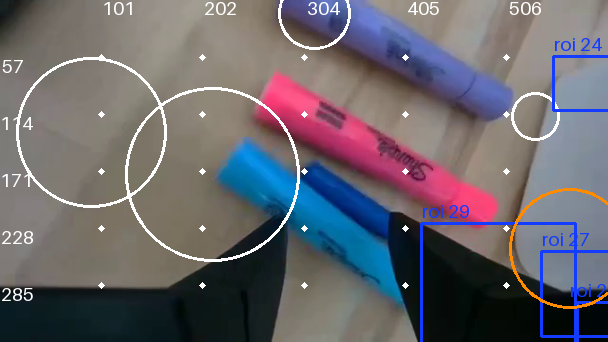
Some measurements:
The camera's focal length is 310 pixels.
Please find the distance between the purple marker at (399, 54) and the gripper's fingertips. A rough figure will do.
The straight-line distance between the gripper tips and the purple marker at (399, 54) is 7 cm.

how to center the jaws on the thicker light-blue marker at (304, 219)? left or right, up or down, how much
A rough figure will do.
Before approaching the thicker light-blue marker at (304, 219), the arm must first move 1 cm left and 0 cm up.

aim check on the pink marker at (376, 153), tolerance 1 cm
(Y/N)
N.

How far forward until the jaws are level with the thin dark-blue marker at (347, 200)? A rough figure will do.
For the fingertips to be even with the thin dark-blue marker at (347, 200), the arm must advance 1 cm.

